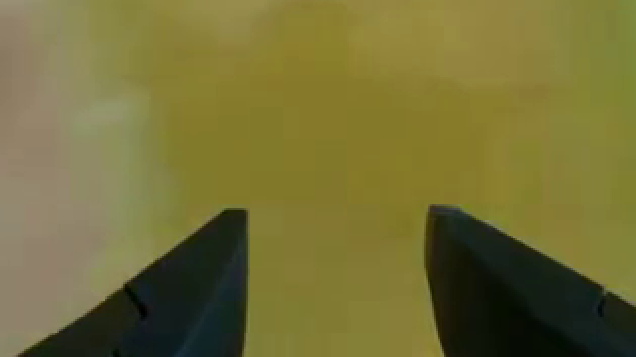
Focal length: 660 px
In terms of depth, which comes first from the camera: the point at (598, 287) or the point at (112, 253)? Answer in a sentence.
The point at (598, 287) is in front.

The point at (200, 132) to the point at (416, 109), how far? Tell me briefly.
~6 centimetres

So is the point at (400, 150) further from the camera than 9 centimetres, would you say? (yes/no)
yes

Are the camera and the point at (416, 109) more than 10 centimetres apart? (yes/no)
yes

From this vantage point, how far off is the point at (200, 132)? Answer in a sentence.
The point at (200, 132) sits about 18 centimetres away.

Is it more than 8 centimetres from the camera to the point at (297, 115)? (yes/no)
yes

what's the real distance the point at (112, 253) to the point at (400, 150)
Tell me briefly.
9 centimetres or so.

